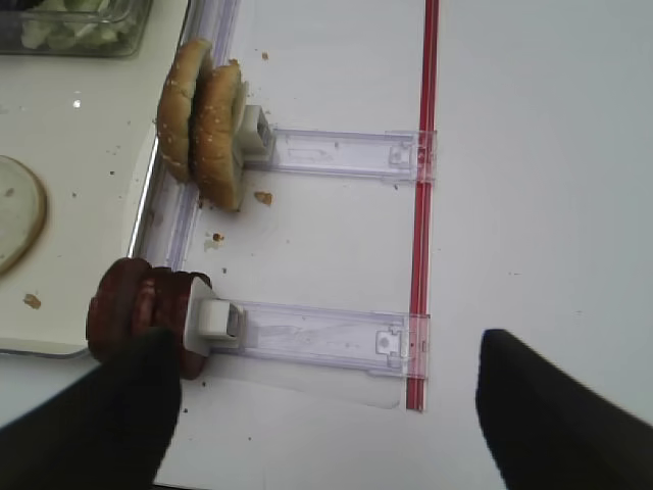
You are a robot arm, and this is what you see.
camera-to-pixel <121, 184> distance:
0.360 m
pixel <520, 140> distance from lens:
0.353 m
pixel <382, 417> depth value:
0.297 m
